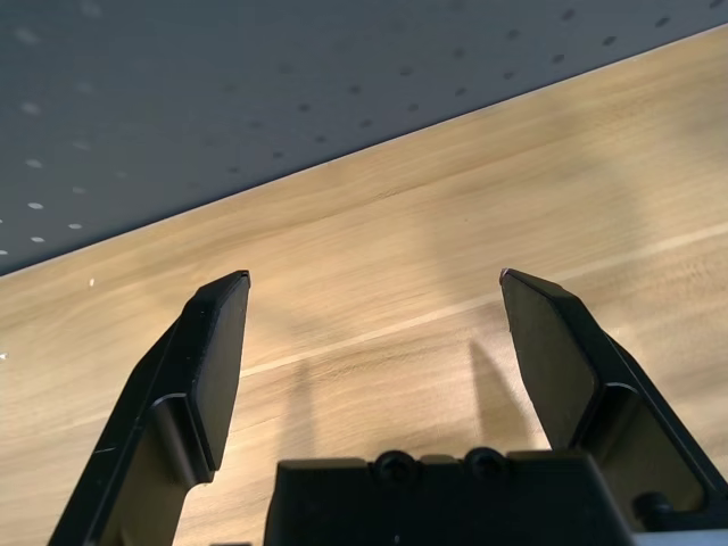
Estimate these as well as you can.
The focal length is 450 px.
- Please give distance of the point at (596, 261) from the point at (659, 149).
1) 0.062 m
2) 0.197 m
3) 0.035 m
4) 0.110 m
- 1
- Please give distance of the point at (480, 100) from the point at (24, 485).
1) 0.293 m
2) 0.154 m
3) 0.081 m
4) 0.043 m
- 1
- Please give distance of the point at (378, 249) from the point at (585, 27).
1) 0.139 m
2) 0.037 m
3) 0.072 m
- 1
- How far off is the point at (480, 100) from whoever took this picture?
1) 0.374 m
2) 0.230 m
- 2
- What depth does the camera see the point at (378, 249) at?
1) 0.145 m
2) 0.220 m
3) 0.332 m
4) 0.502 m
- 2
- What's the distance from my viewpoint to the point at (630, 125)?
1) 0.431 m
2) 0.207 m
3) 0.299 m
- 2
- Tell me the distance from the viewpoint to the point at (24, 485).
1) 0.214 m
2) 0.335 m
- 1
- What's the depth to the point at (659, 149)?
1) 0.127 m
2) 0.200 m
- 2
